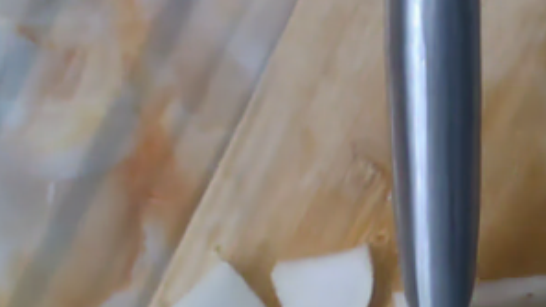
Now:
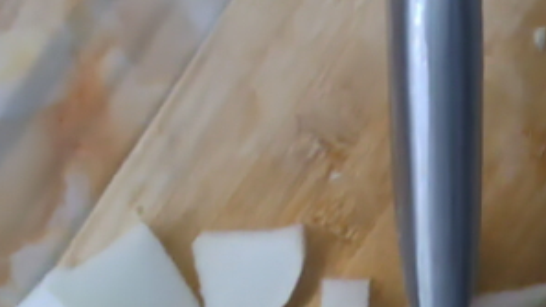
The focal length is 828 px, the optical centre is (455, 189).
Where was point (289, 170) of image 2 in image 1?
[349, 195]
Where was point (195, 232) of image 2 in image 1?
[272, 263]
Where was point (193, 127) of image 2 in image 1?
[257, 166]
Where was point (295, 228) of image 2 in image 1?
[361, 249]
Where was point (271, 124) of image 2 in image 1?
[327, 154]
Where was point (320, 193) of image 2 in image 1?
[381, 213]
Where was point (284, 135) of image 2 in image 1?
[341, 163]
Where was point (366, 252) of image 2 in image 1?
hidden
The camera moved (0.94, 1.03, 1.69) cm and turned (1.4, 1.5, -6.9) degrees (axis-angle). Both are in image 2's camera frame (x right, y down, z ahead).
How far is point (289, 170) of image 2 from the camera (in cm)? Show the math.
In image 1: (349, 195)
Lens distortion: small
Corrected for the turn = (349, 195) rotated by (-1.4, -1.5, 6.9) degrees = (326, 201)
Parallax in x = 326 − 289 = 37 px
Pixels from centre = 326 − 455 = -129 px
Depth = (focal length × move right − pixels from centre × move ahead) / parallax = (828 × 0.94 − (-129) × 1.69) / 37 = (778.32 − (-218.01)) / 37 = 996.33 / 37 = 26.9 cm
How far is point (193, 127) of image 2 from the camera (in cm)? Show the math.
In image 1: (257, 166)
Lens distortion: small
Corrected for the turn = (257, 166) rotated by (-1.4, -1.5, 6.9) degrees = (237, 161)
Parallax in x = 237 − 193 = 44 px
Pixels from centre = 237 − 455 = -218 px
Depth = (focal length × move right − pixels from centre × move ahead) / parallax = (828 × 0.94 − (-218) × 1.69) / 44 = (778.32 − (-368.42)) / 44 = 1146.74 / 44 = 26.1 cm
